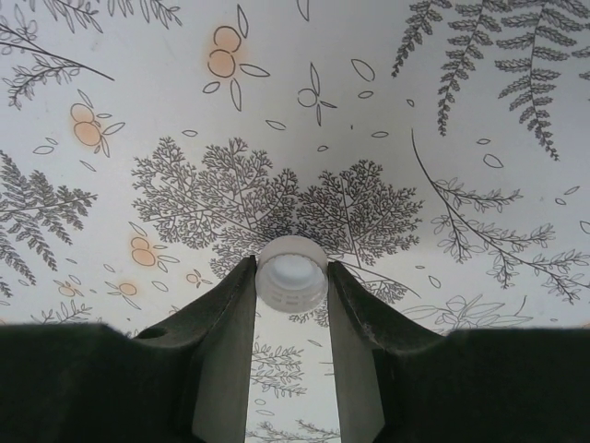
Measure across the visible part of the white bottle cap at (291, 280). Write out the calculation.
True span ≈ 2.9 cm
Opposite edges: (287, 311), (298, 236)
Apparent span = √((298 − 287)² + (311 − 236)²) = 76 px
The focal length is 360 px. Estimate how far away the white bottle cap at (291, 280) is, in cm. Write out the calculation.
Depth = focal length × true span / apparent span = 360 × 2.9 / 76 = 13.7 cm
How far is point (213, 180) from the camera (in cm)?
14.7
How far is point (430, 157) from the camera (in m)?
0.135
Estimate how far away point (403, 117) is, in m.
0.129
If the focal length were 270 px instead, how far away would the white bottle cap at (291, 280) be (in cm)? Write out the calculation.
Depth = focal length × true span / apparent span = 270 × 2.9 / 76 = 10.3 cm
